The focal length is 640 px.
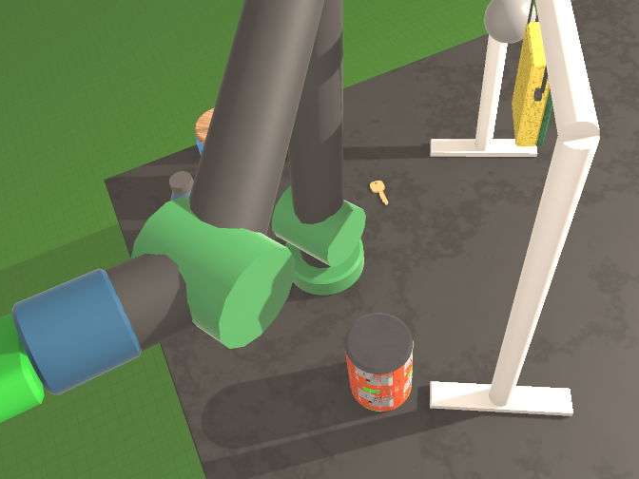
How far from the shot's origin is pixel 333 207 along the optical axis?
76.0 centimetres

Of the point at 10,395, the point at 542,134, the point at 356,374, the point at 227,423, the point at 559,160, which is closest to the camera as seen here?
the point at 10,395

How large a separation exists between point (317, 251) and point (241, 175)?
0.33 meters

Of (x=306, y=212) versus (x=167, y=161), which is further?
(x=167, y=161)

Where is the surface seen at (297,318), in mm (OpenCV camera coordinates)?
(-29, 104, 839)

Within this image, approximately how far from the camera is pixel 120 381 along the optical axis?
67.57 inches

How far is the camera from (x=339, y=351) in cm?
80.5

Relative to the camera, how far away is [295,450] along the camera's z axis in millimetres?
734

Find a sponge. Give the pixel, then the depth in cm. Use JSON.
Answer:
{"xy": [526, 83], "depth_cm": 59.5}

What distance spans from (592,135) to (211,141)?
0.869ft

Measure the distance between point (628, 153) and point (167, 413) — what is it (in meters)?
1.24

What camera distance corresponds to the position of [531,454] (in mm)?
704

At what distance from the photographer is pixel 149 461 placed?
5.169 feet

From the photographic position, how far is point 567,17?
1.526ft

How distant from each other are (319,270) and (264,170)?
1.258 ft

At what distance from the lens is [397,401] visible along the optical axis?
2.411 ft

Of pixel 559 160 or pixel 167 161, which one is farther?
pixel 167 161

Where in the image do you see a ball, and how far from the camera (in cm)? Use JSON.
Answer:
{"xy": [508, 19], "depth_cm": 70.0}

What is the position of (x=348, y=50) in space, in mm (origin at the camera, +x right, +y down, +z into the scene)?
(113, -736, 2484)

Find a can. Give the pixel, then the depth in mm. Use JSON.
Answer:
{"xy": [379, 361], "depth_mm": 670}
